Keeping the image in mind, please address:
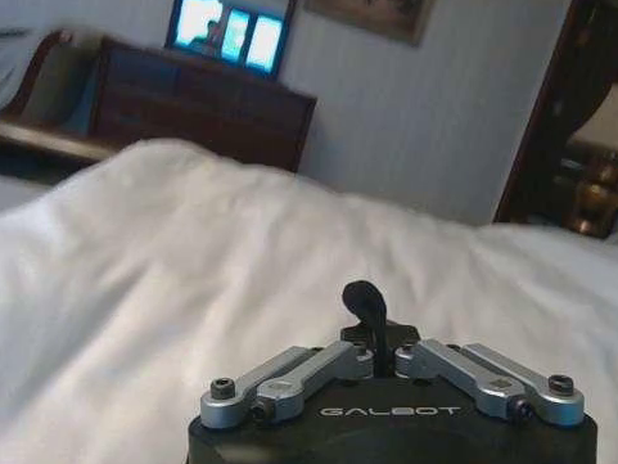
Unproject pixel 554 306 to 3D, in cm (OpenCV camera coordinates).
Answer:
(44.3, 13.5, 88.4)

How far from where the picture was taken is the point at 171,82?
273.8 centimetres

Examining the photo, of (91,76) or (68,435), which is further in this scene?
(91,76)

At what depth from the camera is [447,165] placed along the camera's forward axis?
3.506 metres

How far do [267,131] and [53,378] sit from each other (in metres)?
2.564

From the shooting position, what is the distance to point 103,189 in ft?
2.579

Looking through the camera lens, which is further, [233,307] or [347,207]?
[347,207]

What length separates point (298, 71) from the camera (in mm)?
3239

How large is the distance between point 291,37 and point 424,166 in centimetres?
123.9

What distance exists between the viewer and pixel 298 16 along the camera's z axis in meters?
3.146

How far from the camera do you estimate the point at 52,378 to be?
0.382 m

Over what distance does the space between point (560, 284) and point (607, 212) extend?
5.152 ft

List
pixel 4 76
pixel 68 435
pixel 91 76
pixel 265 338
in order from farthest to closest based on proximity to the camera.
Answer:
pixel 91 76
pixel 4 76
pixel 265 338
pixel 68 435

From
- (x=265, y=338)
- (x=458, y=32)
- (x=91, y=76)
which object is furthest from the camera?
(x=458, y=32)

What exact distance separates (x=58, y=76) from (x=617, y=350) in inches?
107.35

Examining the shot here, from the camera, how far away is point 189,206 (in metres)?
0.904

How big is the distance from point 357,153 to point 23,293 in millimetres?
3118

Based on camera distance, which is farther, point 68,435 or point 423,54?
point 423,54

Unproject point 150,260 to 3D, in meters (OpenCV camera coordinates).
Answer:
(-0.173, 0.031, 0.575)

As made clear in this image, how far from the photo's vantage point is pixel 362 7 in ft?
10.379

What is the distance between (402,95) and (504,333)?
2.897 m

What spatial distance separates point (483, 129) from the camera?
3.461 metres

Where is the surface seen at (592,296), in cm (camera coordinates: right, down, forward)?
(57.6, 13.1, 98.7)
